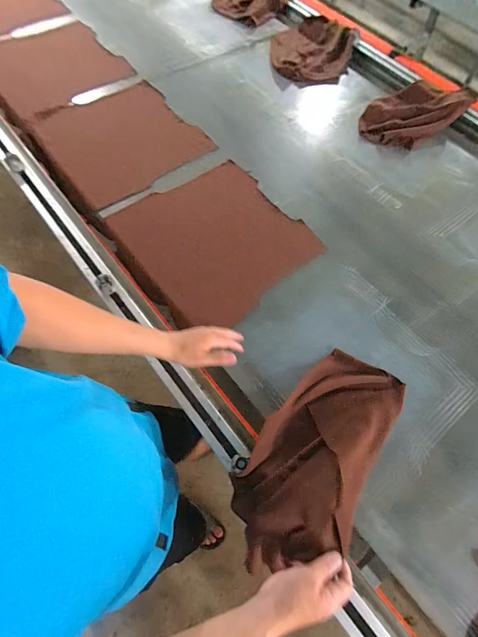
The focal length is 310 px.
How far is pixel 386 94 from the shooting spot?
1.200m

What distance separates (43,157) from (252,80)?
2.540ft

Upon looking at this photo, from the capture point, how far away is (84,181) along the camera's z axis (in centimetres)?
117.9

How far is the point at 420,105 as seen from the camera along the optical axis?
1118 millimetres

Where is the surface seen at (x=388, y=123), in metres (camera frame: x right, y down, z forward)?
(0.498, -0.621, 1.091)

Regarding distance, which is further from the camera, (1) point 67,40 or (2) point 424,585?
(1) point 67,40

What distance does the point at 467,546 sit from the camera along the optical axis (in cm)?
47.3

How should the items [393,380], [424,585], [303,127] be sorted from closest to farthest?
[424,585]
[393,380]
[303,127]

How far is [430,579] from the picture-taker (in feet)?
1.476

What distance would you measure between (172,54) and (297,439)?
5.447ft

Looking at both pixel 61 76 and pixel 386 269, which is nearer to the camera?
pixel 386 269

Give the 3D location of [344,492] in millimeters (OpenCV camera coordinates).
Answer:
(186, 308, 488)

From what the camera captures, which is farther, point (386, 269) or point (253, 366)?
point (386, 269)

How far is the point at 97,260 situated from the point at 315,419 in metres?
0.660

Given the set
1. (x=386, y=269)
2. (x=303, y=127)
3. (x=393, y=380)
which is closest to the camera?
(x=393, y=380)

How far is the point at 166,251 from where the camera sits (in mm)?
950

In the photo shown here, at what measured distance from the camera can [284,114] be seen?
1215 mm

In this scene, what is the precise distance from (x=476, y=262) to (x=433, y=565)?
739 millimetres

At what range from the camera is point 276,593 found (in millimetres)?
348

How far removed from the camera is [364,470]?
0.512 m

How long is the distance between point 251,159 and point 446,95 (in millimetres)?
706

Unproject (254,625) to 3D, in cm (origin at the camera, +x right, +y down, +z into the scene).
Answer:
(1.8, 37.0, 32.1)

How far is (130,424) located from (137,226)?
0.667 m
